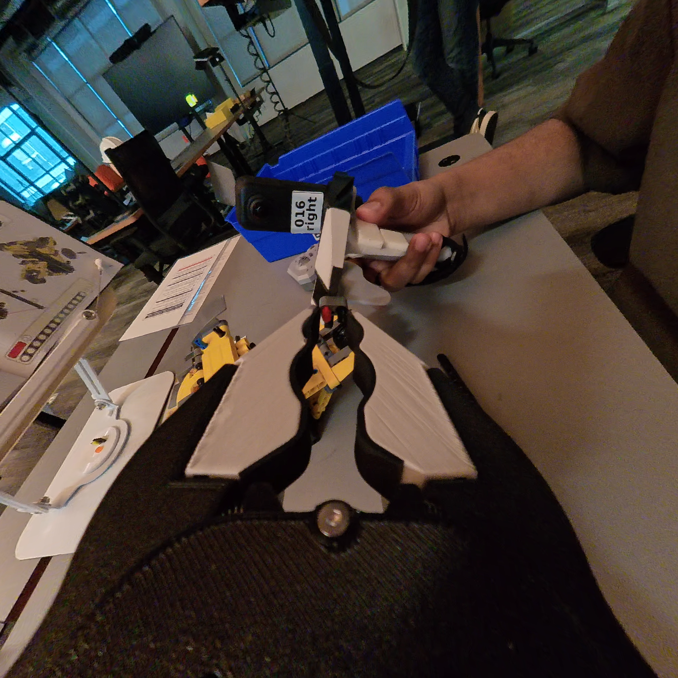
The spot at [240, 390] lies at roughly 3.4 in from the camera.
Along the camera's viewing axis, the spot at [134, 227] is 74.2 in out.
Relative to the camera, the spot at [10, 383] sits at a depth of 10.2 in.
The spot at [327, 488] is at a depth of 9.3 in.
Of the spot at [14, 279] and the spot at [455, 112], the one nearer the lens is the spot at [14, 279].
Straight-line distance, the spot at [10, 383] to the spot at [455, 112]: 88.2 in.
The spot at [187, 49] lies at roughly 163.5 in from the camera.
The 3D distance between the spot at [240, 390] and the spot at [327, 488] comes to 7.4 in.
